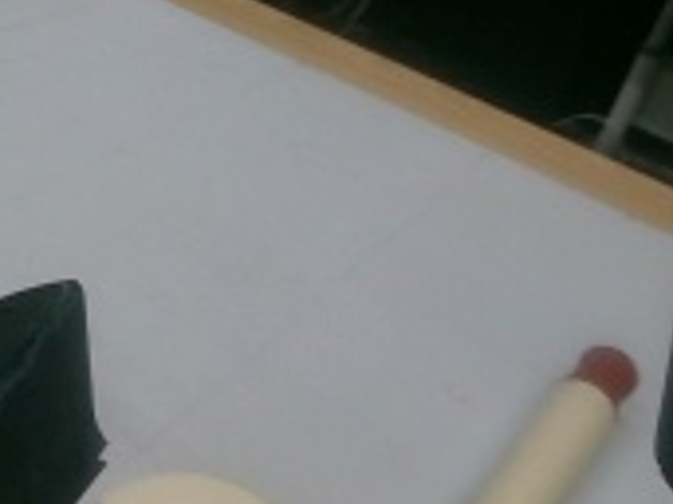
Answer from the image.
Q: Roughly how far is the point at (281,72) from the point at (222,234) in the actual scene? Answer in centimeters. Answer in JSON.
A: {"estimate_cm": 16.5}
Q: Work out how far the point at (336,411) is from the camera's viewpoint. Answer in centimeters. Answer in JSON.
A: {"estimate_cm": 28.0}
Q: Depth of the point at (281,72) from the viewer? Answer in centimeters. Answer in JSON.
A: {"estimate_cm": 48.2}
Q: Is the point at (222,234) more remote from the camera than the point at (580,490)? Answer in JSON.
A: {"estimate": true}
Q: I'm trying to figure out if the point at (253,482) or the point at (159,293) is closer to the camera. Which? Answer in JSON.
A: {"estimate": "point at (253,482)"}
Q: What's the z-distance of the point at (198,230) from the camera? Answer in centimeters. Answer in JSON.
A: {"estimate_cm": 34.4}
